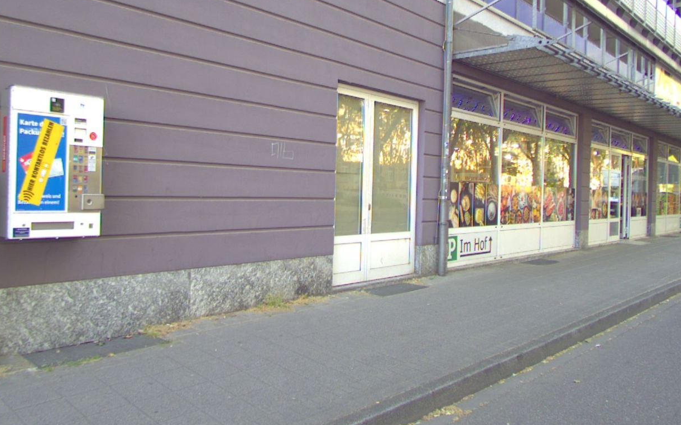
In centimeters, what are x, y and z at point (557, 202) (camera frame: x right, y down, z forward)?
(452, -22, 1235)

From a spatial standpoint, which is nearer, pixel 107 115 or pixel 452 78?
pixel 107 115

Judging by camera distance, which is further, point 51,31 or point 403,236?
point 403,236

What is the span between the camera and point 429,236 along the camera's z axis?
8.21 metres

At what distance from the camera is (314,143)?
6263 mm

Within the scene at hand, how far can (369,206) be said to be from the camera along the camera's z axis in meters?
7.30

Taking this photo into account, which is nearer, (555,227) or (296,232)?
(296,232)

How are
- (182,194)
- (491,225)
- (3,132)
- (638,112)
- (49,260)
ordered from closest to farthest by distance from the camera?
(3,132), (49,260), (182,194), (491,225), (638,112)

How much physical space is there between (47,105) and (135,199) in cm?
113

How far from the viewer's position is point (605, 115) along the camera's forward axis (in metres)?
14.2

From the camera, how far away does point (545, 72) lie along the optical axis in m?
9.88

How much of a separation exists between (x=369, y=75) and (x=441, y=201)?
236 centimetres

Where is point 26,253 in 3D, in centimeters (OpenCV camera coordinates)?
(-231, 30, 386)

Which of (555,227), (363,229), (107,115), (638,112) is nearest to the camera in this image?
(107,115)

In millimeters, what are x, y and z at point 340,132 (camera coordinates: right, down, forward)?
(-8, -956, 6894)

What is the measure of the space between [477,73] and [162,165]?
20.1ft

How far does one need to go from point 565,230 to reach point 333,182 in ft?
26.1

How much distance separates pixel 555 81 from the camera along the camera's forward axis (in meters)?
11.3

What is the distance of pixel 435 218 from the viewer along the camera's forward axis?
8.36 m

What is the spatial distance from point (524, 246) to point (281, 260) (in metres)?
6.59

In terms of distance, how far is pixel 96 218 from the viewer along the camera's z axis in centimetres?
401

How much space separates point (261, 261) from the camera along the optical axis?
5711mm

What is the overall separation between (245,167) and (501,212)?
6.14 m
